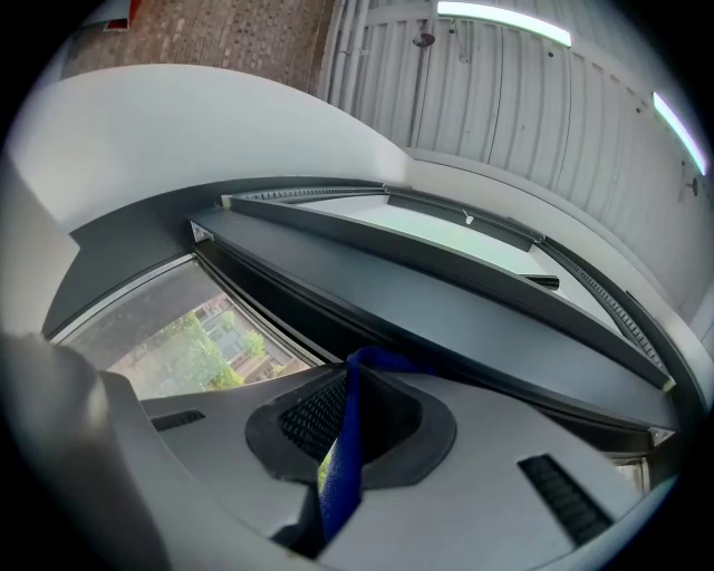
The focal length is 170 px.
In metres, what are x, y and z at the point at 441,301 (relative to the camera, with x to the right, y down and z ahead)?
(0.056, 0.013, 0.104)

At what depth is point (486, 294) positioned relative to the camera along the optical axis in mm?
112

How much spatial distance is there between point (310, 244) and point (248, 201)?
16.0 centimetres

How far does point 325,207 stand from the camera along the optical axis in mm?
461

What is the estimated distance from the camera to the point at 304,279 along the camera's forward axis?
11.1cm

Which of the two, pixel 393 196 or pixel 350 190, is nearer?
pixel 350 190

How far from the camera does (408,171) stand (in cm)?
127.2

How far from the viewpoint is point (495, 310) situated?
99 millimetres

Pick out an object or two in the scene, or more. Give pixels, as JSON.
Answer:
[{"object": "cloth", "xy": [341, 457]}]

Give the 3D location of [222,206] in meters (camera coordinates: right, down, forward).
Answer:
(-0.251, -0.140, 0.251)

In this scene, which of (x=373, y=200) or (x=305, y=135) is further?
(x=373, y=200)

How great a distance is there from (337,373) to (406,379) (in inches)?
1.54

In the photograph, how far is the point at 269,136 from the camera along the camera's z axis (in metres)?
0.307

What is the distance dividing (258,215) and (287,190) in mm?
192

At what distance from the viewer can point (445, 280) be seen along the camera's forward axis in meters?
0.123

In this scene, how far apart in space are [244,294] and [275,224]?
0.291 ft

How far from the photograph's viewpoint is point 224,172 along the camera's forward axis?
26.2 centimetres

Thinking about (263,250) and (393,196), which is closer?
(263,250)
